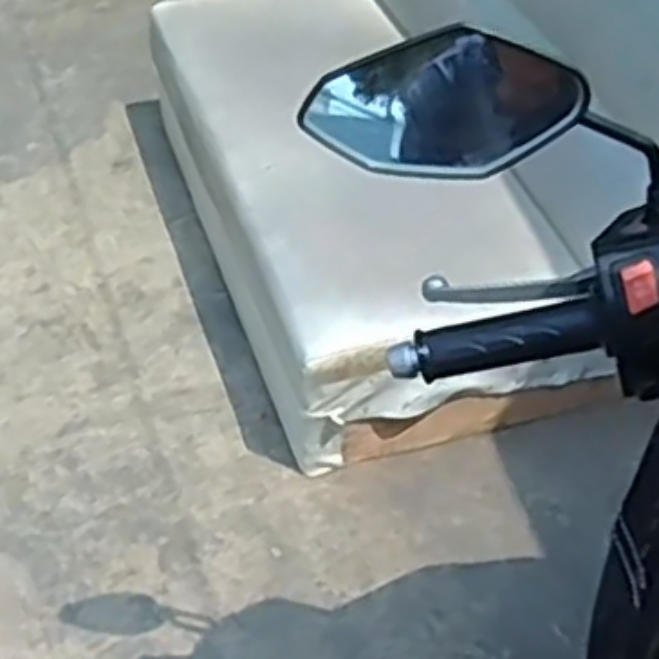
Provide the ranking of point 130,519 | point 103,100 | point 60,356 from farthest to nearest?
point 103,100, point 60,356, point 130,519

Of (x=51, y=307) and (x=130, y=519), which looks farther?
(x=51, y=307)

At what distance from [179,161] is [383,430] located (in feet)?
2.452

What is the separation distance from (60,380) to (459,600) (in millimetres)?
725

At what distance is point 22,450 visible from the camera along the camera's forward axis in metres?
1.556

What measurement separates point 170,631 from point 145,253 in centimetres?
76.1

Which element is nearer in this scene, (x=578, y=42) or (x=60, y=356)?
(x=578, y=42)

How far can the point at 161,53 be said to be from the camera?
73.59 inches

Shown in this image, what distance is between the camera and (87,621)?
4.481 feet

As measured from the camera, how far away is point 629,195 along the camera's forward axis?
1.477 metres

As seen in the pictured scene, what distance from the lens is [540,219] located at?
1.550 meters

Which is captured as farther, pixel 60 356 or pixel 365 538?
pixel 60 356

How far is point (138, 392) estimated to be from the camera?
5.397 ft

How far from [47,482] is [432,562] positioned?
0.585 meters

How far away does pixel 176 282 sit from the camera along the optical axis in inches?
71.71

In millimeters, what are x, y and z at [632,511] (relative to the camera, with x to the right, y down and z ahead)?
(168, 101, 581)

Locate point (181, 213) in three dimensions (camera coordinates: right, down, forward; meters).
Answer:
(-0.283, -0.220, 1.907)

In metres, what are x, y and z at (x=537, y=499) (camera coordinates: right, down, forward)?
(0.308, 0.254, 1.551)

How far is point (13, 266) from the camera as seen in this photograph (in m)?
1.813

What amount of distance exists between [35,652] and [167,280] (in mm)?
720

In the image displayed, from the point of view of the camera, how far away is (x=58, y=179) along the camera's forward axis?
6.479 feet

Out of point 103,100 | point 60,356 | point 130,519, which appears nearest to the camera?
point 130,519

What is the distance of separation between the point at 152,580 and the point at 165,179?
858 millimetres
